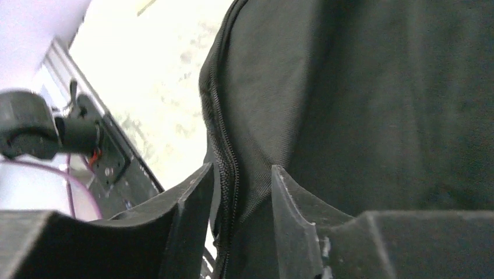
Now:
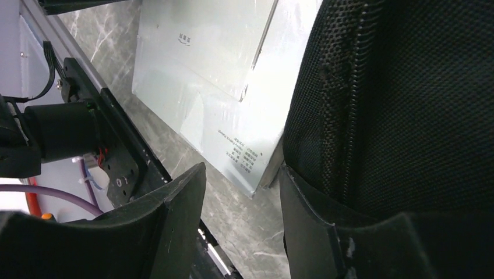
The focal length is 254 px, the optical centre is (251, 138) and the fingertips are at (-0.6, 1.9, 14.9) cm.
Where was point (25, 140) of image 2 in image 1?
[57, 135]
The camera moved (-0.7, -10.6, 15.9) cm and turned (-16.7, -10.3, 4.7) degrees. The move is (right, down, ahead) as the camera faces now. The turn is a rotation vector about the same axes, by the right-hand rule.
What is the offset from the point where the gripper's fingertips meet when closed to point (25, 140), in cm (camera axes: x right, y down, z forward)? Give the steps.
In image 1: (57, 135)
Lens distortion: small
Without the rotation = (57, 135) rotated by (16.7, 10.3, -4.7) degrees = (113, 76)
Shift in x = 113 − 25 = 88 px
Pixels from centre = 113 − 251 = -138 px
Depth = (focal length × move right − pixels from centre × move ahead) ÷ shift = (254 × (-0.7) − (-138) × 15.9) ÷ 88 = (-177.8 − (-2194.2)) ÷ 88 = 2016.4 ÷ 88 = 22.9 cm
Right of the camera ≈ -20.7 cm
Down from the camera ≈ 0.2 cm
Offset = (right, down, depth) − fingertips = (-20.7, 0.2, 22.9) − (-0.6, 1.9, 14.9) = (-20.1, -1.7, 8.0) cm
Would the fingertips close on that exact spot? no
